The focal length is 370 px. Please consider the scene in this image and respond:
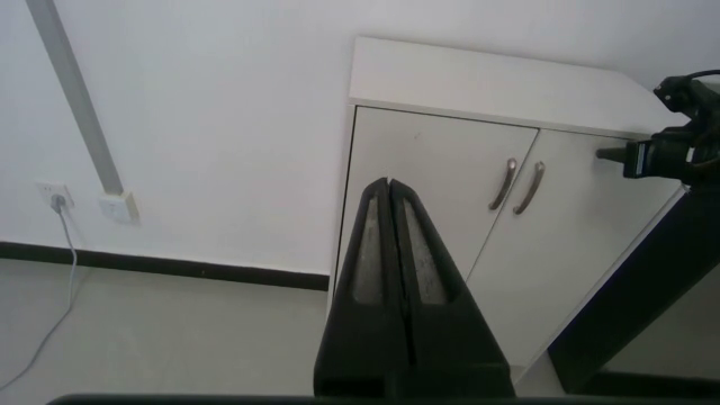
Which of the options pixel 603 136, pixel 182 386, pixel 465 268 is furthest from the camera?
pixel 182 386

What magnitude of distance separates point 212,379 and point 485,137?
55.4 centimetres

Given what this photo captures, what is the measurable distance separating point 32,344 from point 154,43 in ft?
1.756

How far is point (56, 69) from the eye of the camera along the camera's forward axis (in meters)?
0.451

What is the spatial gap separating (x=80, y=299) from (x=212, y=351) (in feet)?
0.877

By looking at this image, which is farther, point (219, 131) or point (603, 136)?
point (219, 131)

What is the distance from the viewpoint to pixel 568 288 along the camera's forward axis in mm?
442

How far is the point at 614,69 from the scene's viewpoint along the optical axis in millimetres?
458

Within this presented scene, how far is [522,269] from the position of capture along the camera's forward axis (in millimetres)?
421

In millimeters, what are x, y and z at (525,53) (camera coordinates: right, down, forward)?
(206, -189, 448)

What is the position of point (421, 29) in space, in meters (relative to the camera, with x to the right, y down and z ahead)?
(0.074, -0.209, 0.430)

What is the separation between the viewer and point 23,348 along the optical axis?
590 millimetres

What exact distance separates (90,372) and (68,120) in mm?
390

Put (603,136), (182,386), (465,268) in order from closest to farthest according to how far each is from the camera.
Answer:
(603,136)
(465,268)
(182,386)

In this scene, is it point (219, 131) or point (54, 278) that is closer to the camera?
point (219, 131)

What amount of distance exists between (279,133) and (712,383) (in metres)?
0.837

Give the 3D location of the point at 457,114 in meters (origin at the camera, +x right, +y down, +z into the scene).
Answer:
(0.079, -0.074, 0.294)

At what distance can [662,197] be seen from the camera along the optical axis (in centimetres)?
35.2

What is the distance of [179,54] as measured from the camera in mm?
450

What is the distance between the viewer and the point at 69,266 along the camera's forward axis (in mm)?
695

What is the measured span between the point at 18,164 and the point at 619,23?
0.854 m

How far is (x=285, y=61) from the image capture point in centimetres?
45.4

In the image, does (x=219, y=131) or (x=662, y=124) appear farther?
(x=219, y=131)
